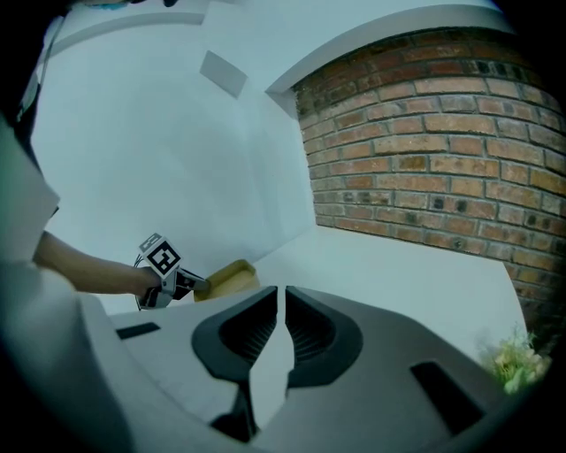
**Question:** What's the distance to the container from the camera position? (Unit: cm)
**Answer:** Depth: 36.6 cm.

**Question:** Depth of the surface at (163, 172) from the viewer? (Unit: cm)
**Answer:** The camera is 37.4 cm from the surface at (163, 172).

**Question:** What's the distance between the surface at (332, 111) and the surface at (172, 265)? (Unit: cm)
**Answer:** 69.0 cm

